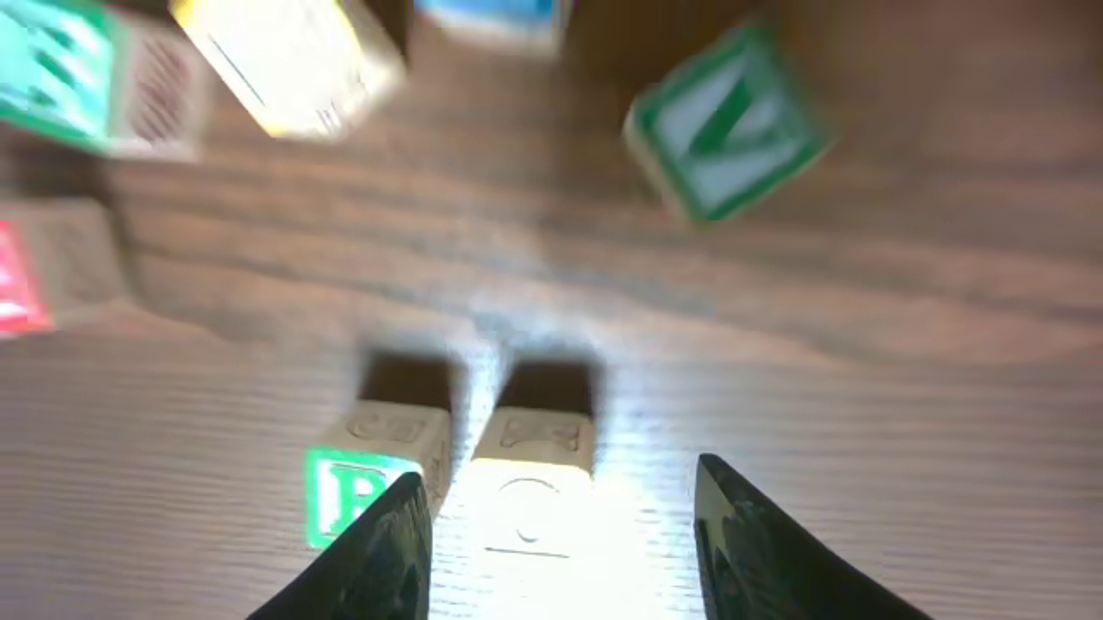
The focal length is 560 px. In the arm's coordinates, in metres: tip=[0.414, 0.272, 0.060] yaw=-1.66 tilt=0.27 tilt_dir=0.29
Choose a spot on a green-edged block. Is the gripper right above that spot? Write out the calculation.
Green-edged block: pixel (721, 130)
Spot straight below the gripper: (570, 387)
Error right in the image ≈ 0.031 m
Error up in the image ≈ 0.066 m
Image right, in the arm's axes = (cos(yaw), sin(yaw)) = (cos(-1.66), sin(-1.66)) = (-0.089, -0.996)
Image up, in the arm's axes = (-sin(yaw), cos(yaw)) = (0.996, -0.089)
Move = error right × image right + error up × image up = 0.031 × (-0.089, -0.996) + 0.066 × (0.996, -0.089) = (0.063, -0.037) m
Target = tip + move = (0.414, 0.272) + (0.063, -0.037) = (0.477, 0.235) m
Length of the move = √(0.063² + (-0.037)²) = 0.073 m
Lined up (within 0.02 m)? 0.073 ≥ 0.02, so no
